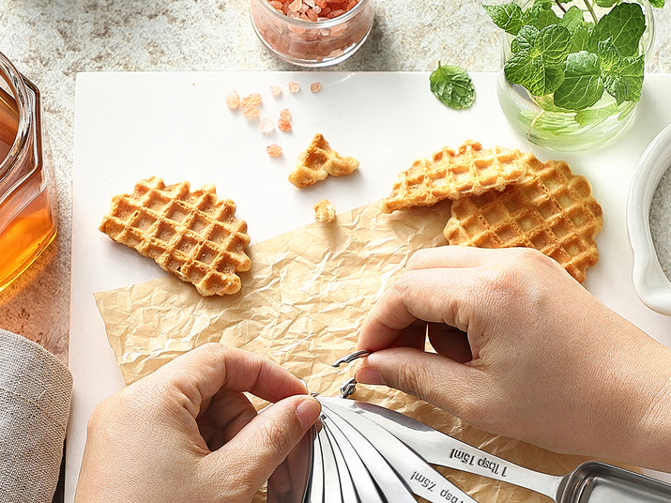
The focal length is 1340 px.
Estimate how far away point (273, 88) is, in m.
0.585
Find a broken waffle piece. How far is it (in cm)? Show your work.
Pixel: (458, 175)
Edges: (379, 204), (533, 155)
Size in pixels = sqrt((533 - 379)^2 + (204 - 155)^2) = 162 px
Physical size ≈ 6.8 cm
Depth = focal length * physical size / size in pixels = 1340 * 6.8 / 162 = 56.2 cm
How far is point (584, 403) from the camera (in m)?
0.520
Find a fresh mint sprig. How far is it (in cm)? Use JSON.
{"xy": [569, 11], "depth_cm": 52.6}
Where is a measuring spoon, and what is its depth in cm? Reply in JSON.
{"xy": [573, 493], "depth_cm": 54.2}
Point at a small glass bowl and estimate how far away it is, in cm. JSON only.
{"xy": [301, 31], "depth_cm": 56.5}
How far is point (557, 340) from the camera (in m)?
0.518
